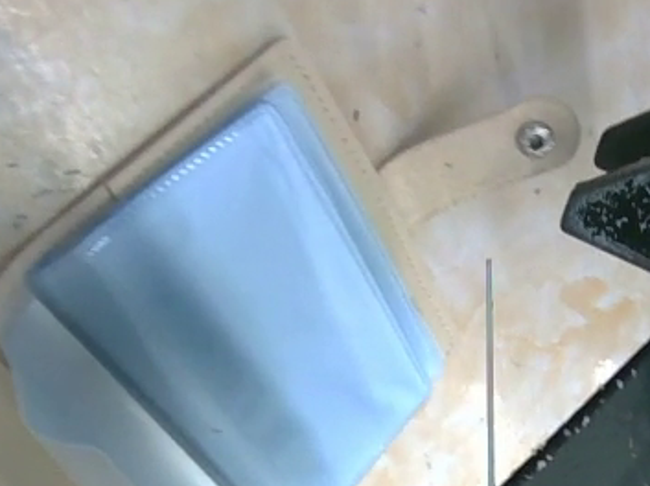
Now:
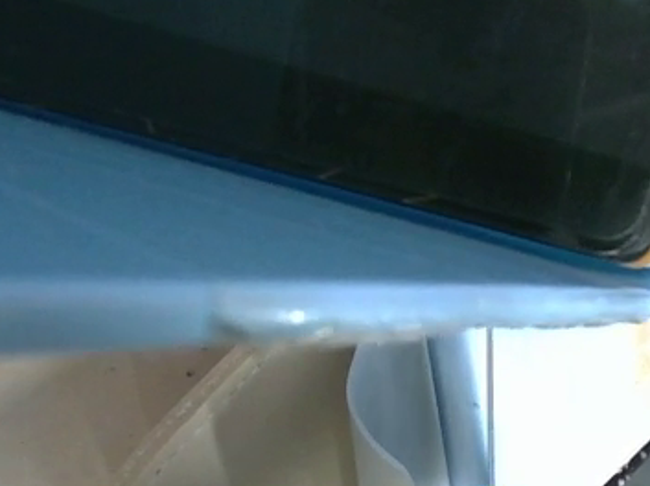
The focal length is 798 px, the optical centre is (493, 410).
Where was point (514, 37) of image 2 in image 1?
out of view
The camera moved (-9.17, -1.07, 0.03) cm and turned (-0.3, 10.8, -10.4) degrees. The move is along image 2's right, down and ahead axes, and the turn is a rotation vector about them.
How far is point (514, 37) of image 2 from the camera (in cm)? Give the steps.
Match in image 1: out of view, so can't triangulate
Depth by eye ≈ 5.7 cm
